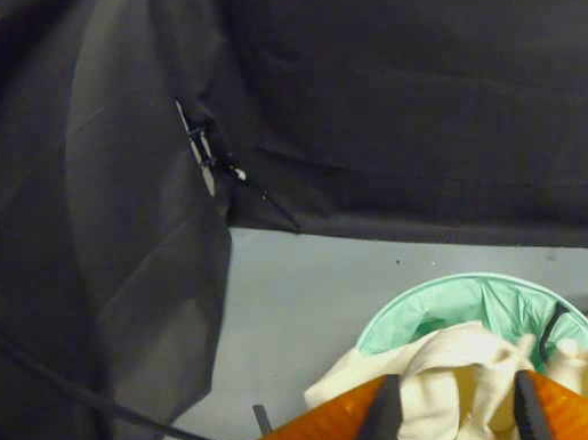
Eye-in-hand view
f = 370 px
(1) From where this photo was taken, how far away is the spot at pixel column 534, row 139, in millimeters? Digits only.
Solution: 713
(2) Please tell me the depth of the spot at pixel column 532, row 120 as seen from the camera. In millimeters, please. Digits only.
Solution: 682
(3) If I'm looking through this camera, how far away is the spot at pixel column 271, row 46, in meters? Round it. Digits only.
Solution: 0.77
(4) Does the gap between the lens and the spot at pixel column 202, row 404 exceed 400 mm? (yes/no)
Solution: Yes
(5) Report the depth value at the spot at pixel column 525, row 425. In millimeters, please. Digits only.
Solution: 85
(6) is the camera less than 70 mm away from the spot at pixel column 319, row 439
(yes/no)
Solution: No
